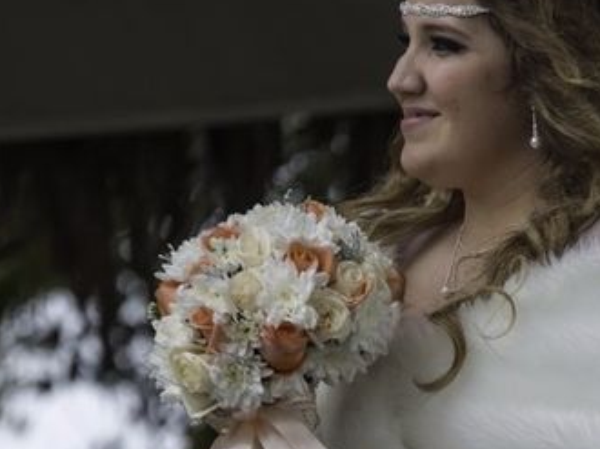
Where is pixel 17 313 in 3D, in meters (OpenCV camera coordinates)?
(-1.06, 0.33, 12.24)

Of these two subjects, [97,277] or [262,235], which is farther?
[97,277]

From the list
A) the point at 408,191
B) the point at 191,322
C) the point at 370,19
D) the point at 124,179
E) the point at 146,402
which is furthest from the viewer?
the point at 146,402

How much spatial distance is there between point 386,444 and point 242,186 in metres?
5.23

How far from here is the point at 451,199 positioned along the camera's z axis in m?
4.82

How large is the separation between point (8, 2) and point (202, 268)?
13.4ft

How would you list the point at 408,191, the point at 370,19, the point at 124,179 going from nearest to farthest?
1. the point at 408,191
2. the point at 370,19
3. the point at 124,179

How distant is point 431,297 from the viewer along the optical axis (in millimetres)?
4535

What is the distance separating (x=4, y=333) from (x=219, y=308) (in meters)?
9.13

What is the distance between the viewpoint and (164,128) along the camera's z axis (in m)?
9.19

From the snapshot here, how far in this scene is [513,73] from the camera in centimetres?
442

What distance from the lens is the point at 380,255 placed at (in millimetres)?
4285

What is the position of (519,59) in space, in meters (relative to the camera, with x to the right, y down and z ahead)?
(0.30, -0.22, 4.41)

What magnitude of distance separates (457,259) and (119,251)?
5428 millimetres

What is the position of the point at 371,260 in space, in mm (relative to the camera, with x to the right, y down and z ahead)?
(93, 47, 4210)

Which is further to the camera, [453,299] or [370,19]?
[370,19]

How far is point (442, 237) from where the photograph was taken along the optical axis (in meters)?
4.76

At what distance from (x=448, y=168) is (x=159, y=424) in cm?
773

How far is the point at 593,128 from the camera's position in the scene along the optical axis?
14.2 ft

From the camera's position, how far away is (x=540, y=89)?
438 centimetres

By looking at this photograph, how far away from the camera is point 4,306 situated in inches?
437

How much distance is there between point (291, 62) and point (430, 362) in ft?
13.6

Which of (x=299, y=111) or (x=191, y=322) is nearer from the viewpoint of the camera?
(x=191, y=322)
